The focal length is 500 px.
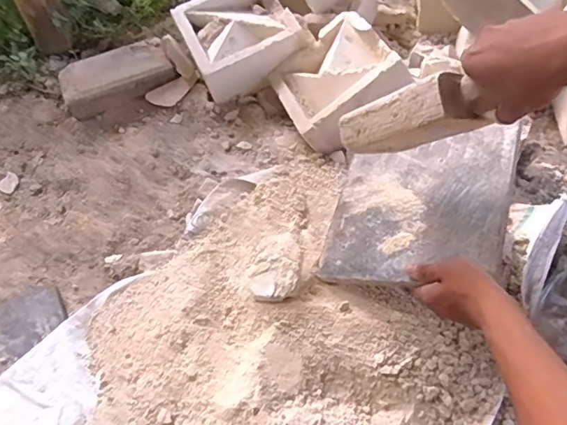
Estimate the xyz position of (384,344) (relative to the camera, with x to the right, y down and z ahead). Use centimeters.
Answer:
(12.8, 16.9, 63.8)

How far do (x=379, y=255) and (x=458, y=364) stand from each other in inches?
6.72

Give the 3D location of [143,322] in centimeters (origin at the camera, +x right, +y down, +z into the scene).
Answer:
(-19.7, 15.5, 71.6)

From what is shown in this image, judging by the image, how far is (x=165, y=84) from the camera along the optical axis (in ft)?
3.222

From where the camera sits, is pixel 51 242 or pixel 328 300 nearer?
pixel 328 300

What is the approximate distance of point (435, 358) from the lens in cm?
63.5

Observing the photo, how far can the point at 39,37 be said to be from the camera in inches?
42.47

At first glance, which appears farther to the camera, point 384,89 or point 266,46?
point 266,46

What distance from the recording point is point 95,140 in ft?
3.168

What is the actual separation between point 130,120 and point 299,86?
0.339 metres

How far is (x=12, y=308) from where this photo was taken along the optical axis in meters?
0.762

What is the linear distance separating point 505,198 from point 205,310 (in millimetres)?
414

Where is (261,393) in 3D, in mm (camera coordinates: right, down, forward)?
(-26, 215, 599)

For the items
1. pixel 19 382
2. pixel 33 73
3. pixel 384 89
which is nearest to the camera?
pixel 19 382

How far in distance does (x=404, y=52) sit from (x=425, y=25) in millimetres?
82

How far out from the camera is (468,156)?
25.88 inches

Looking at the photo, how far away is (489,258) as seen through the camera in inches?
22.07

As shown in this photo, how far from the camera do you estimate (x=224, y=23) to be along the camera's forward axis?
37.96 inches

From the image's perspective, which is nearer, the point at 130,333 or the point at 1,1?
the point at 130,333

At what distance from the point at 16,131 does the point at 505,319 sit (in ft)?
3.069

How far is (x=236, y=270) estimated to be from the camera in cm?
73.6

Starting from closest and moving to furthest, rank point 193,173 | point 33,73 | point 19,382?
point 19,382
point 193,173
point 33,73

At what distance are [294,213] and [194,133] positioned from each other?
0.302 m
